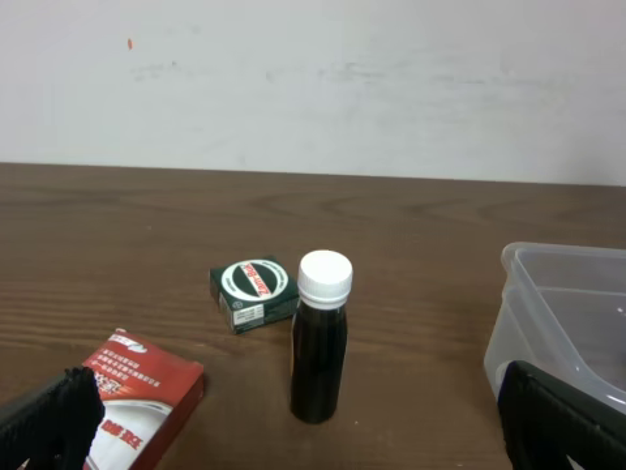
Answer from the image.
1. hey which is nearer the gripper tips, the bottle at (326,272) or the small green box at (253,286)?
bottle
